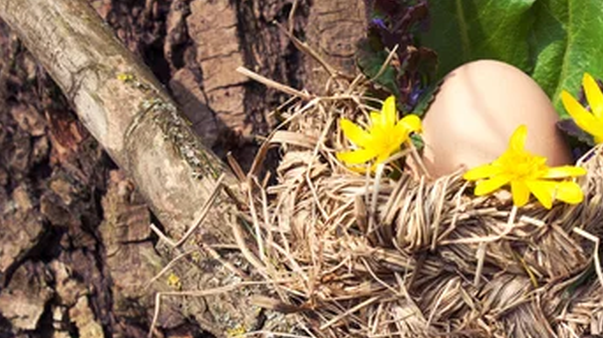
Prompt: what depth is the spot at column 577, row 11 at
[meters] No need to be exact.
Response: Approximately 0.57 m.

Prompt: How far back from the lens is the brown egg at column 487, row 118 (meters)? No need to be exact.
Response: Somewhere near 0.52 m.

Prompt: From where the camera stands, is the green leaf at column 570, row 6 or the yellow flower at column 526, row 175 closer?
Response: Looks like the yellow flower.

Prompt: What's the distance to the bird nest at column 487, row 263 from the camera position (meters)? No need to be exact.
Response: Roughly 0.50 m.

Prompt: Estimate the distance from the camera to the spot at column 540, row 310. [meters] No need to be exact.
Response: The camera is 0.49 m from the spot at column 540, row 310.

Prompt: Find the distance between the spot at column 198, row 210 and the camera. [meters] No need to be exact.
Response: The spot at column 198, row 210 sits about 0.55 m away.

